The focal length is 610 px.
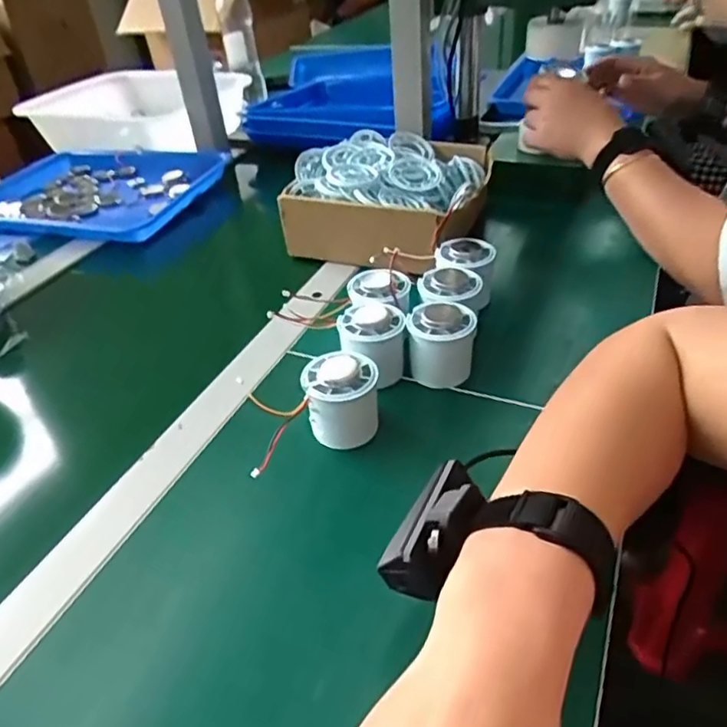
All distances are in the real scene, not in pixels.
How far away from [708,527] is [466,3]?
0.77m

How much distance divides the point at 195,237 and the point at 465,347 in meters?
0.57

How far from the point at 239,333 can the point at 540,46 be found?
0.60 m

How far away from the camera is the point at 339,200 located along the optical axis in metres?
0.64

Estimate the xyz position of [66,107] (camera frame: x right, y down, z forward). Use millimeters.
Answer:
(-565, -486, 1159)

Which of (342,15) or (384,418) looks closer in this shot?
(384,418)

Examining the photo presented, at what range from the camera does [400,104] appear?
79.9 cm

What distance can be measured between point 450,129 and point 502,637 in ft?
2.42

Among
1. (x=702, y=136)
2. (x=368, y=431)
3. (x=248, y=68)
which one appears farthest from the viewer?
(x=248, y=68)

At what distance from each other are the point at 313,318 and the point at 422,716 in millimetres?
342

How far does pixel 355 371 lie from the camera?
0.44m

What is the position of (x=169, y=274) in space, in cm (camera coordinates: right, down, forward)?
(-29.2, -13.3, 91.7)

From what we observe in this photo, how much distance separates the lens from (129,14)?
1.97 meters

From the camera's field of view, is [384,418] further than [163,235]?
No

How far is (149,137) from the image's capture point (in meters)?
0.95

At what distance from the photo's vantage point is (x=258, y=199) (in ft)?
3.23

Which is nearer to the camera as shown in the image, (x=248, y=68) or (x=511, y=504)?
(x=511, y=504)

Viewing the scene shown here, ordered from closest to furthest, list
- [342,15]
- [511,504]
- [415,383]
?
[511,504], [415,383], [342,15]

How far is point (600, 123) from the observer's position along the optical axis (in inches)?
26.14

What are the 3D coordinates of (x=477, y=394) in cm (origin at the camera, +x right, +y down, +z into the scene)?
(9.2, 2.5, 49.2)

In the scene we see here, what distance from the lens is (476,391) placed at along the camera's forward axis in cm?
49.3

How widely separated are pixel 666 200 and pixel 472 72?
0.31 meters

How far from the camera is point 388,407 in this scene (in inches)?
18.77
